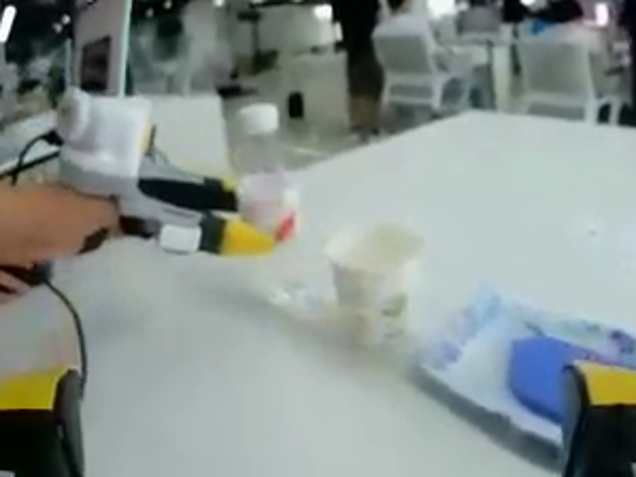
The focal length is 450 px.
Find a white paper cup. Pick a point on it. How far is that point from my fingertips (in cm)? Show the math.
Where the fingertips would meet: at (354, 363), depth ≈ 12.8 cm
White paper cup: at (371, 271), depth ≈ 29.5 cm
Ahead = object depth − fingertip depth = 29.5 − 12.8 = 16.7 cm
Right of the fingertips ≈ 2.5 cm
Down from the fingertips ≈ 0.6 cm
Distance = √(ahead² + right² + down²) = √(16.7² + 2.5² + 0.6²) = 16.9 cm
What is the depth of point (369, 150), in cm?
88.6
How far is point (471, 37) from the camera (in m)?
3.45
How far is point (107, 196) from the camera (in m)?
0.32
